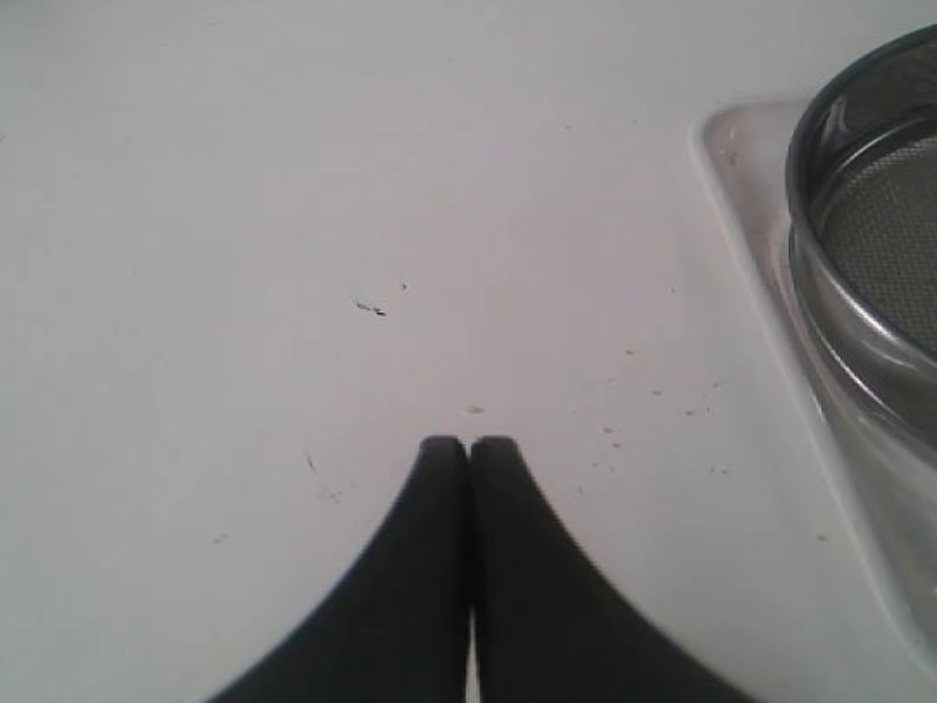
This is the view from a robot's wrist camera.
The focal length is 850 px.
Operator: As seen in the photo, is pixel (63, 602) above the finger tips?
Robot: No.
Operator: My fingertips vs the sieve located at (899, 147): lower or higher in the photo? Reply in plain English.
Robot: In the photo, the fingertips appear lower than the sieve located at (899, 147).
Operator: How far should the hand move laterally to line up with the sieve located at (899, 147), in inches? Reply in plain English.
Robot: Roughly 6.8 inches to the right for the sieve located at (899, 147).
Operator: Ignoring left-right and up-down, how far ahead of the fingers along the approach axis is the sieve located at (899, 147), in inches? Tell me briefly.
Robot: 9.1 inches in the pointing direction.
